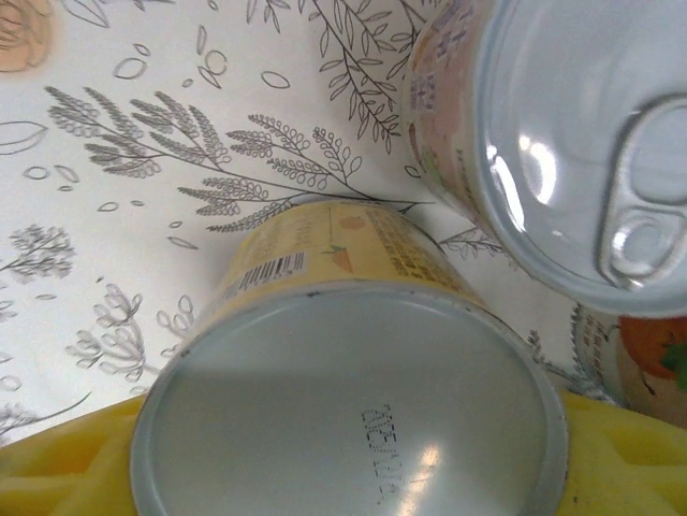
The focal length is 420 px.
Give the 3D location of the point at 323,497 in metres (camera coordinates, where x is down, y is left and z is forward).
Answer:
(0.043, 0.004, 0.076)

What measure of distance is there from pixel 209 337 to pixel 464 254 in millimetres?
93

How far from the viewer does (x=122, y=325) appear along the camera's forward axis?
139 mm

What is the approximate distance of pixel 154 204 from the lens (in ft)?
0.413

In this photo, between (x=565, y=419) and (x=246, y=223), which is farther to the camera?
(x=246, y=223)

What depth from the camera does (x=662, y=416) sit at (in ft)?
0.357

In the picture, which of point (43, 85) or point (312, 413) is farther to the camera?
point (43, 85)

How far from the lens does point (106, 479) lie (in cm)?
6.0

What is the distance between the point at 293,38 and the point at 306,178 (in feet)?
0.125

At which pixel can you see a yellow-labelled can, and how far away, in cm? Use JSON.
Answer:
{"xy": [354, 409], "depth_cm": 7.0}

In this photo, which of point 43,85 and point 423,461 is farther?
point 43,85

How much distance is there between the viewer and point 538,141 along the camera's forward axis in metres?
0.066

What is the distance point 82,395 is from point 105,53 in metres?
0.114

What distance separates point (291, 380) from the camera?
0.067 meters

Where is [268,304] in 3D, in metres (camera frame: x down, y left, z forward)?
(0.007, 0.012, 0.063)

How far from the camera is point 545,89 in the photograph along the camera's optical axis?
6.3cm

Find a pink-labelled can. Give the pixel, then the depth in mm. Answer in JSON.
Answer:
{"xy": [580, 141], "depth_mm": 66}

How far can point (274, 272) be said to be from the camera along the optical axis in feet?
0.242
